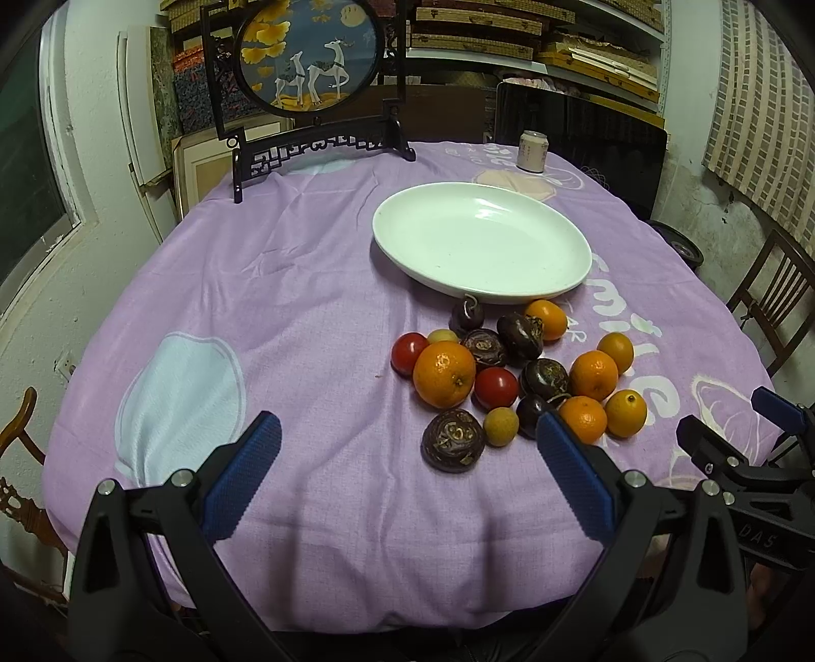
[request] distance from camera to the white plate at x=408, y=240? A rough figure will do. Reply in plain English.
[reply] I'd estimate 35 cm.
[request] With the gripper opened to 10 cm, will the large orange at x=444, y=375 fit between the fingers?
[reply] Yes
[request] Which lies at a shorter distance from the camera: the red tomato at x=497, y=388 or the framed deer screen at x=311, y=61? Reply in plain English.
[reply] The red tomato sits closer.
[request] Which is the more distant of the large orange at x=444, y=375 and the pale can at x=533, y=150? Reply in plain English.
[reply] The pale can is the farther one.
